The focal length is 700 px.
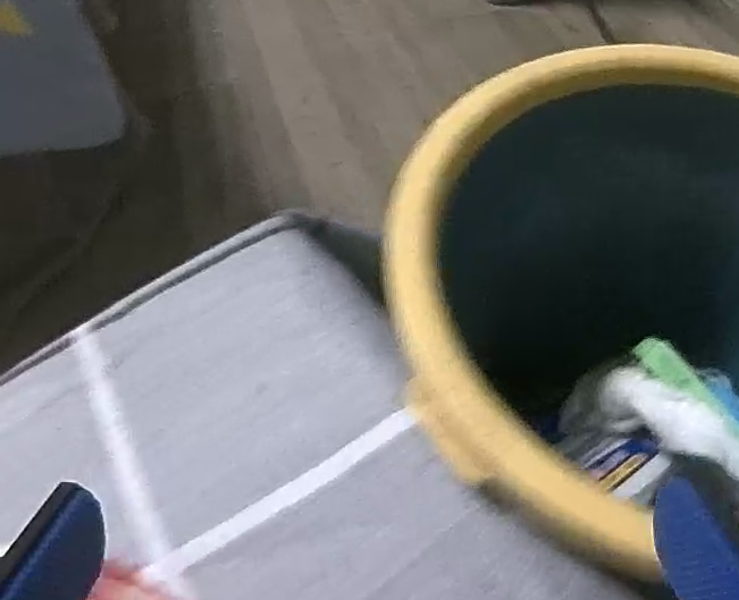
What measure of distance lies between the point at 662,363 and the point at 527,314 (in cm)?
8.3

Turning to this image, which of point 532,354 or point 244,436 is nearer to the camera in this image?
point 244,436

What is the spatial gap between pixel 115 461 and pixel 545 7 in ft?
2.592

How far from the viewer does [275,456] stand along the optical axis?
24.1 cm

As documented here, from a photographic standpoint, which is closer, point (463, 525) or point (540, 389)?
point (463, 525)

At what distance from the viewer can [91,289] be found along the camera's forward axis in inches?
24.05

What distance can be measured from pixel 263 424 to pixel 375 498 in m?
0.051

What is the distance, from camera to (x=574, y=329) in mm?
415

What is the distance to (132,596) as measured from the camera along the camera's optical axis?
0.193 meters

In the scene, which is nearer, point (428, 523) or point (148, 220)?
point (428, 523)

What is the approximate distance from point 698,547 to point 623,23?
0.839 m

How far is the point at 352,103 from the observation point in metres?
0.731

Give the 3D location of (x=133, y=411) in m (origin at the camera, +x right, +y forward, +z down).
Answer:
(-0.092, 0.260, 0.043)

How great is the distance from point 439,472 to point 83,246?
20.34 inches

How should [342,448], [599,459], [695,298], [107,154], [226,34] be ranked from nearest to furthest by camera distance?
[342,448] < [599,459] < [695,298] < [107,154] < [226,34]

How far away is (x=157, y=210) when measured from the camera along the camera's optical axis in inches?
26.16

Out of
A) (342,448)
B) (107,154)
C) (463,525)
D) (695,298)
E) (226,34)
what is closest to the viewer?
(463,525)

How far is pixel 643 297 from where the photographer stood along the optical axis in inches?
16.24

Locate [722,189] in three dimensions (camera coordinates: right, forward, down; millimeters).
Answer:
(193, 345, -60)

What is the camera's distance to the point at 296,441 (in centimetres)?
24.3

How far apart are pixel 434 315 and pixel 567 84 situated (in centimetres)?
15.0

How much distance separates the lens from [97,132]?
498 millimetres

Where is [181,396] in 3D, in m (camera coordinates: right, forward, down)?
(-0.073, 0.261, 0.037)
